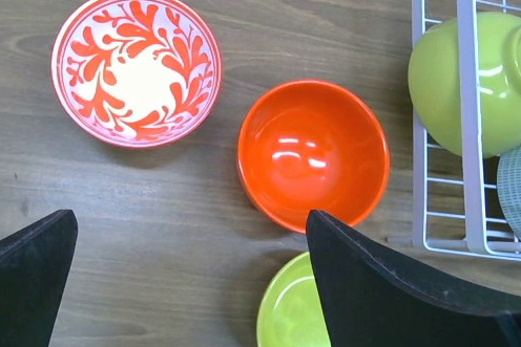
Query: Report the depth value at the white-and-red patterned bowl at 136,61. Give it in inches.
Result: Approx. 12.7 inches
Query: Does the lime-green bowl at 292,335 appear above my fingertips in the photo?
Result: No
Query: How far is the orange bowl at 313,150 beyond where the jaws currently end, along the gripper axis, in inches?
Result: Approx. 5.3 inches
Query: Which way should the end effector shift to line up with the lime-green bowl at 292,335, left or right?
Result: Right
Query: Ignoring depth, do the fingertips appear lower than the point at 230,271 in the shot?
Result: No
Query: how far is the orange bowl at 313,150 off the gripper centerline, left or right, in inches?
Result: Right by 3.5 inches
